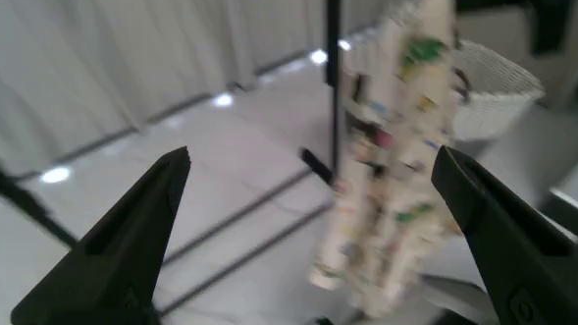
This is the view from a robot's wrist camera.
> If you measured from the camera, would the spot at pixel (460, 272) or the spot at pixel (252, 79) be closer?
The spot at pixel (460, 272)
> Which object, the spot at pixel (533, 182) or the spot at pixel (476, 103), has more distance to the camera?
The spot at pixel (533, 182)
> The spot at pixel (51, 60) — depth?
114.7 centimetres
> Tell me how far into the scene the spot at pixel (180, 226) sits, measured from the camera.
109.5 centimetres
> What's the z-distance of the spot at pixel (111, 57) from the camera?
124.6 centimetres
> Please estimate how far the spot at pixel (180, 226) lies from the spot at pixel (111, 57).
73.0 centimetres
